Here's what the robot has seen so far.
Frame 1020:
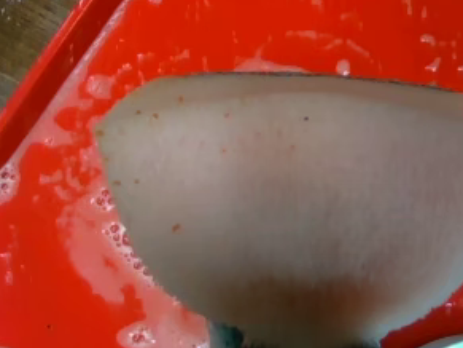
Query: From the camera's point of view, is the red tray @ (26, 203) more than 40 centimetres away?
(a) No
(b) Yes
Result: (a) No
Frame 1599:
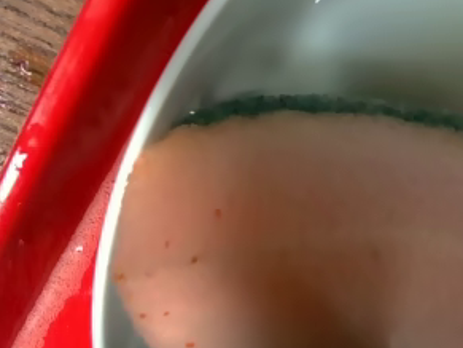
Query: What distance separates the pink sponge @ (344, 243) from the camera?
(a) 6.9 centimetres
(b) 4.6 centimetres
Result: (a) 6.9 centimetres
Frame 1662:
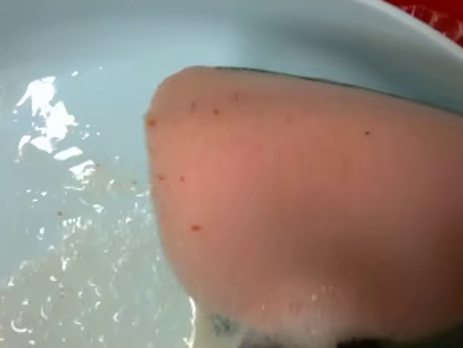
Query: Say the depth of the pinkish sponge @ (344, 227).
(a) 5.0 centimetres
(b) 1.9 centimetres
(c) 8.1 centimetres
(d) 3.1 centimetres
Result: (c) 8.1 centimetres
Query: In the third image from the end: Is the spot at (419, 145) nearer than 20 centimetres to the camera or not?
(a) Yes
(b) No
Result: (a) Yes
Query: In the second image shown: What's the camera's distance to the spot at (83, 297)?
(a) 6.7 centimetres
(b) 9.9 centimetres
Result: (b) 9.9 centimetres
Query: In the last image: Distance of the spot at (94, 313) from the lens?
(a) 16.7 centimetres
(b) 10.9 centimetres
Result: (b) 10.9 centimetres
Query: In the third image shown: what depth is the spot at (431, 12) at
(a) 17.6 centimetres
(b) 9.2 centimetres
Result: (b) 9.2 centimetres
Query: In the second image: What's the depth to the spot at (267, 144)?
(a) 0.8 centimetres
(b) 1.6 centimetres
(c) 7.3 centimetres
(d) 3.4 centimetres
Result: (c) 7.3 centimetres
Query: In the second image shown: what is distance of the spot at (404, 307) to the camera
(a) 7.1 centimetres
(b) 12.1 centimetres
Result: (a) 7.1 centimetres
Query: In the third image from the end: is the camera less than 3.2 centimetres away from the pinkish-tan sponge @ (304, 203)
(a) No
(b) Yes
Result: (a) No
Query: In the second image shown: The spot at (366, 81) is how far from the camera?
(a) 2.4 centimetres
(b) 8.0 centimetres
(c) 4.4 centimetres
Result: (b) 8.0 centimetres
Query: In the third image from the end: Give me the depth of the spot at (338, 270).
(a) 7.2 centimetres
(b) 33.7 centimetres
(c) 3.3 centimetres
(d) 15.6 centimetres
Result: (a) 7.2 centimetres
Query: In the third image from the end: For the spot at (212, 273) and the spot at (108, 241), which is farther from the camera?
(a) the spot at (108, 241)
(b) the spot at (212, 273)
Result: (a) the spot at (108, 241)
